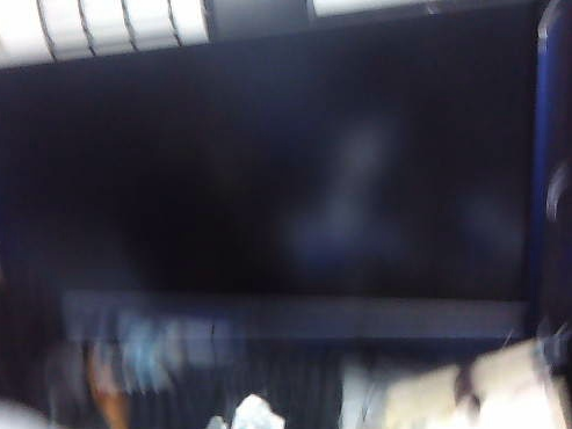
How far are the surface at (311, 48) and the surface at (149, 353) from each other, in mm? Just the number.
460
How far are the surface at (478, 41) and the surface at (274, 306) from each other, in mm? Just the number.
356
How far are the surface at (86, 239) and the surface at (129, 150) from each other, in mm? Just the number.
131
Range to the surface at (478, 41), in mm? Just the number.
494
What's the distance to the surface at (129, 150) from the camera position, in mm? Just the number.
584
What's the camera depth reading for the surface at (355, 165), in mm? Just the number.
550
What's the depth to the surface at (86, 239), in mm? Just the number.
634
